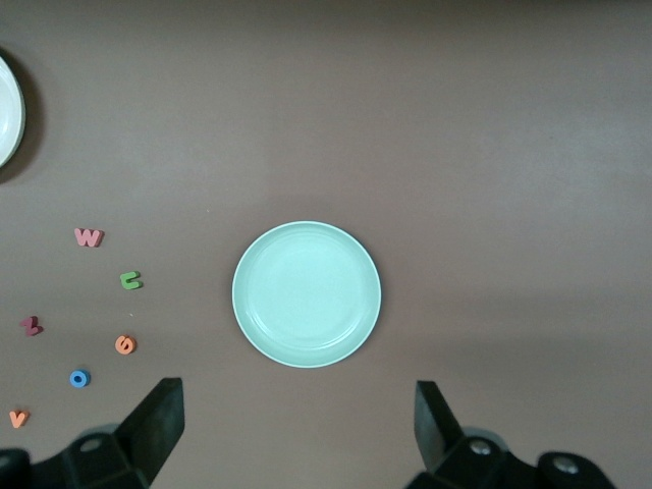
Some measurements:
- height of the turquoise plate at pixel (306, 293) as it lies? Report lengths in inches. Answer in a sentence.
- It stands 0.7 inches high.
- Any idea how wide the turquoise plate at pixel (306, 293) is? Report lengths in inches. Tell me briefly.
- Close to 7.8 inches.
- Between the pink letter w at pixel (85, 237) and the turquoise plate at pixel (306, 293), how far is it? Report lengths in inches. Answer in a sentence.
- I get 12.6 inches.
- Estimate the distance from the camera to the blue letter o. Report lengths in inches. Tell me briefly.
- Roughly 22.6 inches.
